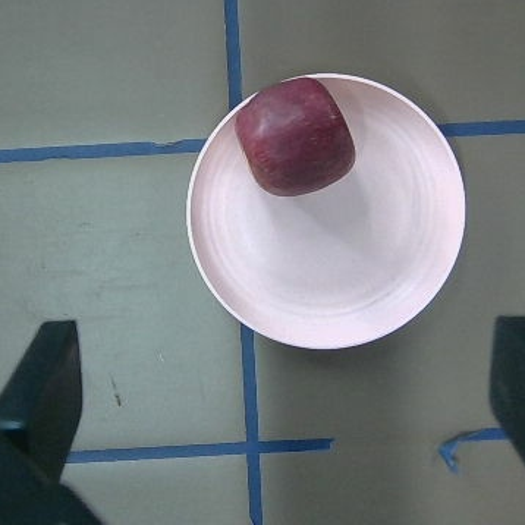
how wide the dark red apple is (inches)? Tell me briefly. Just about 2.6 in.
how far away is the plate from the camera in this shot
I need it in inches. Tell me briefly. 20.2 in or so.
